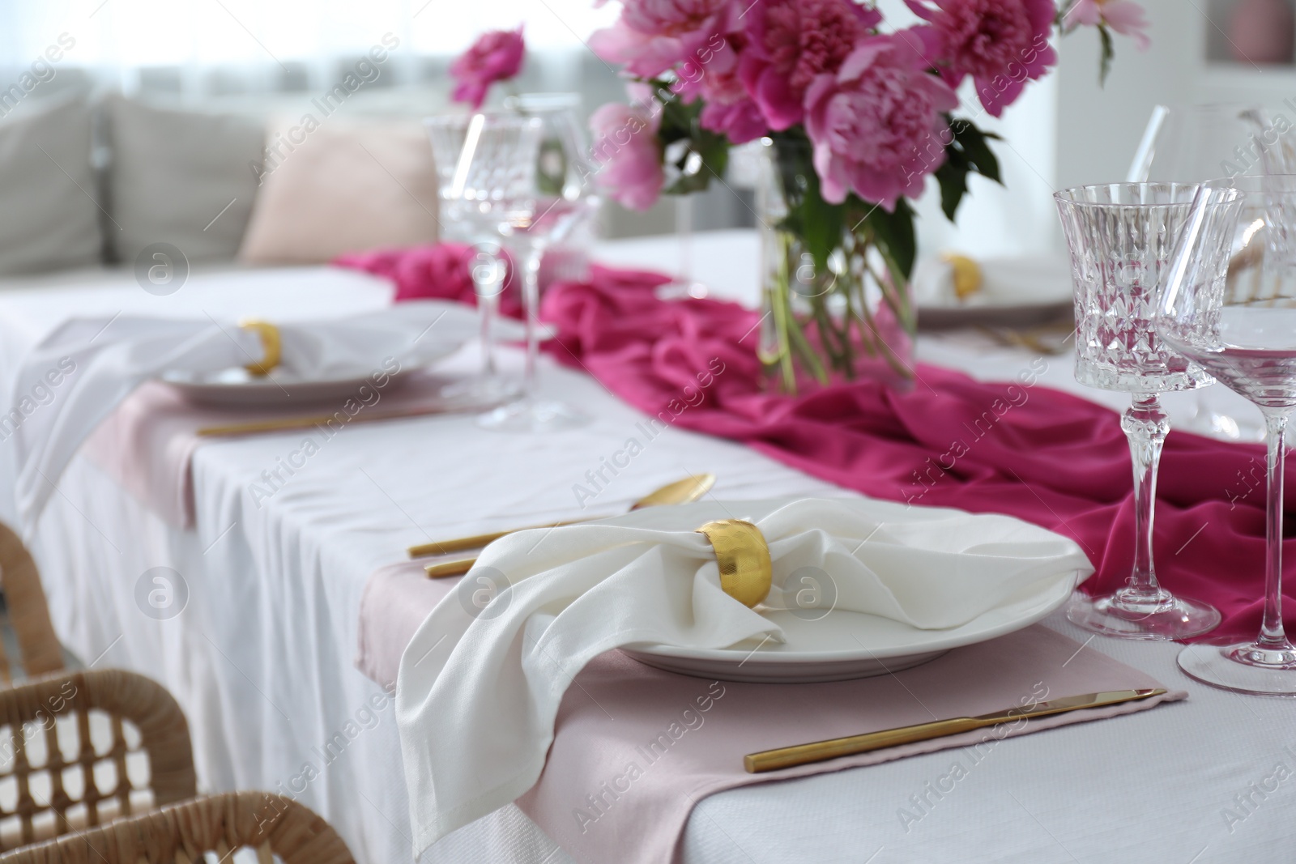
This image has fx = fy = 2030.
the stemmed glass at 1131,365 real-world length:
247 mm
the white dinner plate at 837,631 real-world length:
228 mm
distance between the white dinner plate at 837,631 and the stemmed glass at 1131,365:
219 mm
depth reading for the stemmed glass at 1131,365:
1100 mm
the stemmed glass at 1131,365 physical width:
70 mm
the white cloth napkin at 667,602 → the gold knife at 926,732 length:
149 mm
